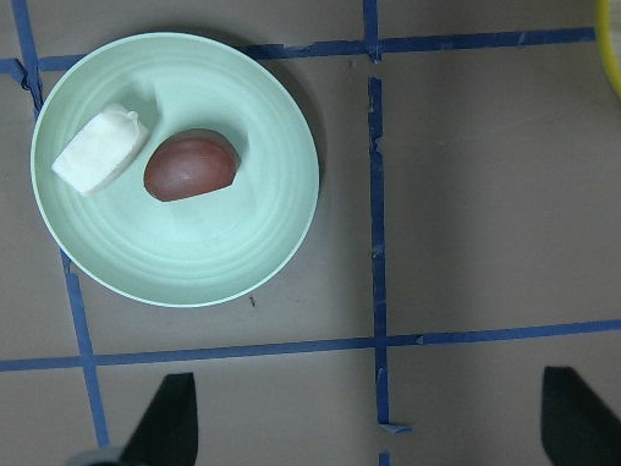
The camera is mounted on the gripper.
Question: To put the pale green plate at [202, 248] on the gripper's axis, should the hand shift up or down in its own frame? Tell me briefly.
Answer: Move down.

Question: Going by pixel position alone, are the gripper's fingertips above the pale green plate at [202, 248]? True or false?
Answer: False.

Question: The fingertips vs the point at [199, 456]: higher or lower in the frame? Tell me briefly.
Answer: The fingertips are higher in the frame.

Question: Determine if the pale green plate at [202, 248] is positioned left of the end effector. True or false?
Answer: true

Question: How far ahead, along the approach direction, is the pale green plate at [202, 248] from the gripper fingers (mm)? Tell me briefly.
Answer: 276 millimeters from the fingertips.

